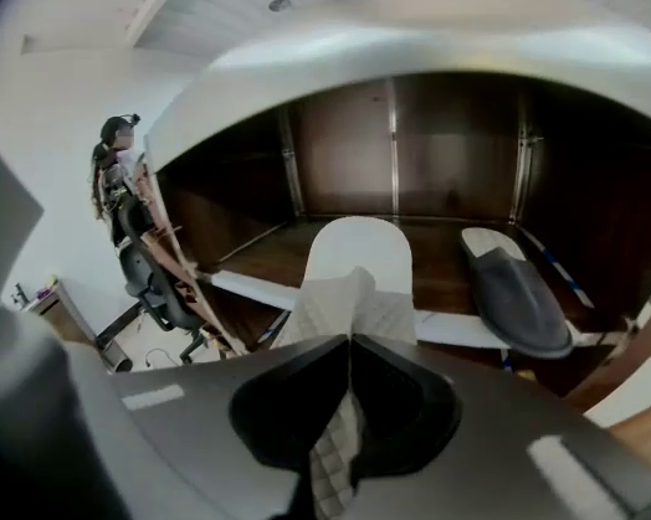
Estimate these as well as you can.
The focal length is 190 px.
Q1. What's the camera depth reading for the spot at pixel x=377, y=195 in inches? Answer in a sentence.
A1. The spot at pixel x=377, y=195 sits about 20.9 inches away.

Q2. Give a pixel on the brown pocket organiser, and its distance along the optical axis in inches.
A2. I can't see the brown pocket organiser here.

Q3. How far is the dark grey slipper from where the picture was taken in inches? Tell me briefly.
A3. Depth: 5.5 inches.

